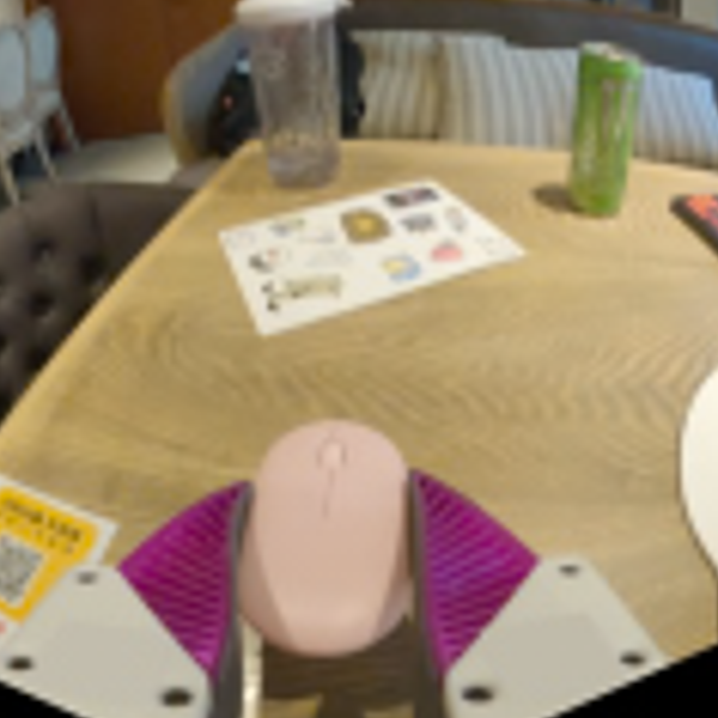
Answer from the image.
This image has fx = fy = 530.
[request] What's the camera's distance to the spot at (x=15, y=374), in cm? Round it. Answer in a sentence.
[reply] From the lens, the spot at (x=15, y=374) is about 61 cm away.
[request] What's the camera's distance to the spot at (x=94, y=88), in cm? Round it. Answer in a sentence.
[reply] From the lens, the spot at (x=94, y=88) is about 284 cm away.
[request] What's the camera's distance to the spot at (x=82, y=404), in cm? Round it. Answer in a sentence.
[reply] From the lens, the spot at (x=82, y=404) is about 31 cm away.
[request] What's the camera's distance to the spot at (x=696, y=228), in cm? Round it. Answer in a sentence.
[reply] From the lens, the spot at (x=696, y=228) is about 41 cm away.
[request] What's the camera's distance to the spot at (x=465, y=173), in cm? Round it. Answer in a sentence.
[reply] From the lens, the spot at (x=465, y=173) is about 52 cm away.
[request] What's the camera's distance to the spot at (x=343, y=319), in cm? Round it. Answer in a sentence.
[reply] From the lens, the spot at (x=343, y=319) is about 36 cm away.
